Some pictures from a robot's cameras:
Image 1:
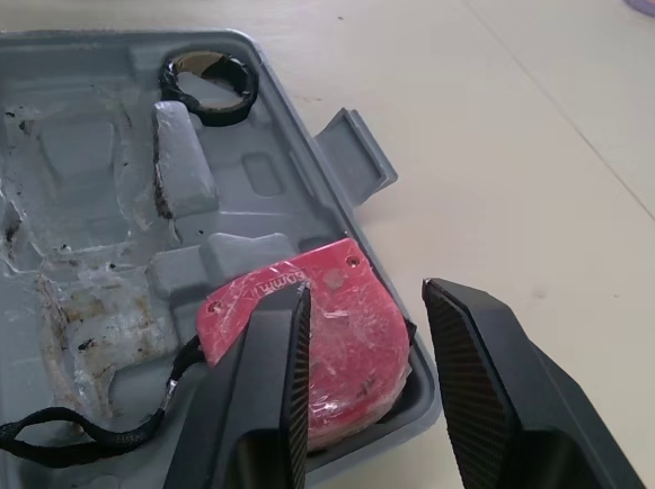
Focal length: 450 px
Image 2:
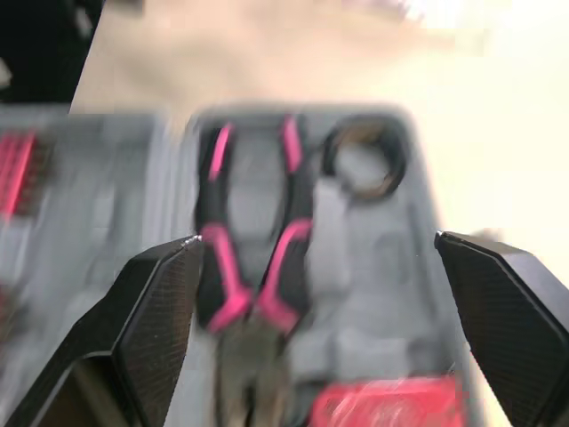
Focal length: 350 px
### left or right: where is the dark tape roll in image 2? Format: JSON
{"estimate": "right"}

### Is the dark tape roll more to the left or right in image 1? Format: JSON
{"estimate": "left"}

